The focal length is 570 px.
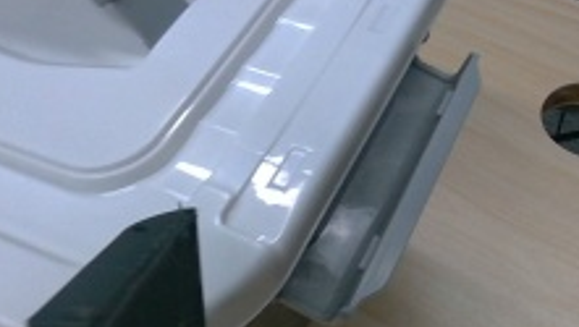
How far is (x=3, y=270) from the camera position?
128 millimetres

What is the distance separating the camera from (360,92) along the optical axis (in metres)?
0.146

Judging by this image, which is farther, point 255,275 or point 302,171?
point 302,171

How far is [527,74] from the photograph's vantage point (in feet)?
0.996

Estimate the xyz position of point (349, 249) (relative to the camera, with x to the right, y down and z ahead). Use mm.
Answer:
(16, 23, 148)

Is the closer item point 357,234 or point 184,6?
point 357,234

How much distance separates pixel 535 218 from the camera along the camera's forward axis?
0.253 meters

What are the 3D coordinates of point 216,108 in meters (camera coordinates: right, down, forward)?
(-0.018, -0.014, 0.153)

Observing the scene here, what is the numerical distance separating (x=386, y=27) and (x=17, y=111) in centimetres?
10.0

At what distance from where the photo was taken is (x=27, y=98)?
0.523ft

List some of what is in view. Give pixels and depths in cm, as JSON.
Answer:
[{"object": "grey side latch", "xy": [391, 197], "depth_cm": 15.4}]

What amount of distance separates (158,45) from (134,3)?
13mm

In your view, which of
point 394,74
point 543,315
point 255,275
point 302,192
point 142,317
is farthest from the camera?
point 543,315

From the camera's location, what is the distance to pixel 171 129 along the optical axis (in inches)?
5.76

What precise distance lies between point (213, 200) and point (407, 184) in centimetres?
5.5

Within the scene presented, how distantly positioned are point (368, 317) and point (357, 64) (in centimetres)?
12.9

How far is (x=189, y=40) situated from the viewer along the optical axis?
16.5cm

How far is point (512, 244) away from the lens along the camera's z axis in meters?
0.248
